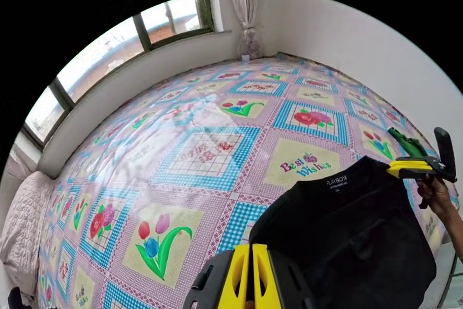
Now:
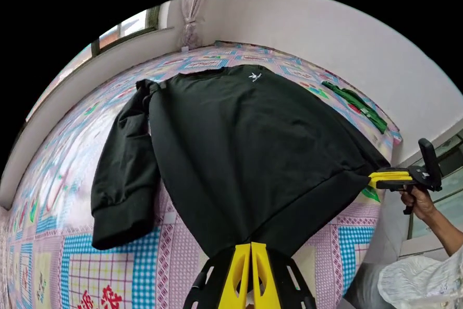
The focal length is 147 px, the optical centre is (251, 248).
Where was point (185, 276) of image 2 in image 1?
out of view
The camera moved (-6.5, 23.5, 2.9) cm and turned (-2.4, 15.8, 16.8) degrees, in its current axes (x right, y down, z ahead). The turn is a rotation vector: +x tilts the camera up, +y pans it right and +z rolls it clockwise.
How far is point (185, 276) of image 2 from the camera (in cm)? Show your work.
Match in image 1: out of view, so can't triangulate
Depth: about 19.1 cm
